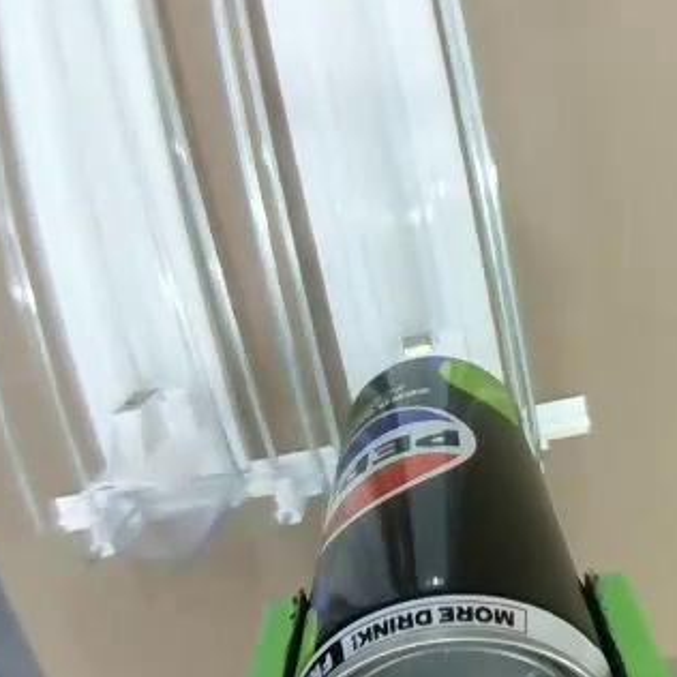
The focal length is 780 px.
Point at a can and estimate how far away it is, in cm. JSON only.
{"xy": [448, 588], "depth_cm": 11.2}
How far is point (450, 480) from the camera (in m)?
0.144
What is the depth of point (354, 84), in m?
0.291
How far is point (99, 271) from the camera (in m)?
0.310
